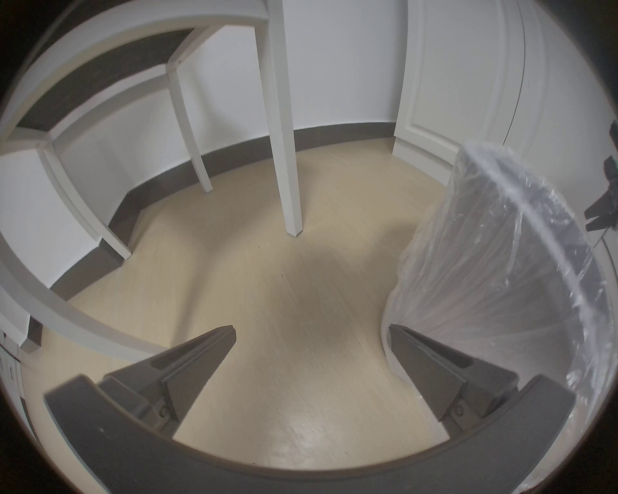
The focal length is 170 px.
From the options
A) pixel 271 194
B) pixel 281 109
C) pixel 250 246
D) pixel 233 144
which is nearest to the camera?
pixel 281 109

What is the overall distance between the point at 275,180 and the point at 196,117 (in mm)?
353

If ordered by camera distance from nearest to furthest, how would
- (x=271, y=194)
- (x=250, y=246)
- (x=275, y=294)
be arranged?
(x=275, y=294)
(x=250, y=246)
(x=271, y=194)

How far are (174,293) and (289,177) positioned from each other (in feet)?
1.02

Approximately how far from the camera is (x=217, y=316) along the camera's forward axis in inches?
9.68

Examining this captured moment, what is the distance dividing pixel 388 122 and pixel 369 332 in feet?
3.33

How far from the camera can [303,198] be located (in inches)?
17.14

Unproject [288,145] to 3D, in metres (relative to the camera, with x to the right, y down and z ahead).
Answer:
(-0.029, -0.146, 0.213)

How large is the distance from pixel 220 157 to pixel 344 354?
688mm

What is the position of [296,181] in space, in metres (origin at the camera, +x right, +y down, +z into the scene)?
(-0.020, -0.111, 0.266)

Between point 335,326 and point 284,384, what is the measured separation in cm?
11.1

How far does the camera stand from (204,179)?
45.2 cm

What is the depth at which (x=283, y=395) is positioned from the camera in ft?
0.57

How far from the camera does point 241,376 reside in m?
0.19

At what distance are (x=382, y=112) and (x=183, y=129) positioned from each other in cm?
88.7

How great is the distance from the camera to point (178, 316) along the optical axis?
0.24 meters

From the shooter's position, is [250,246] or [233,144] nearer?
[250,246]

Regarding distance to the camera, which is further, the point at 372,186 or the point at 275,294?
the point at 372,186

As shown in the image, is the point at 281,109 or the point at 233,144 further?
the point at 233,144

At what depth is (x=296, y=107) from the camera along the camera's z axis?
51.7cm

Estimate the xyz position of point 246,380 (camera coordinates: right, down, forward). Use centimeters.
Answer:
(-8.8, 18.6, 18.7)

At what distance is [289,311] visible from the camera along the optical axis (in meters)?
0.25

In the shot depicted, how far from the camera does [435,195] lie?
0.45 meters
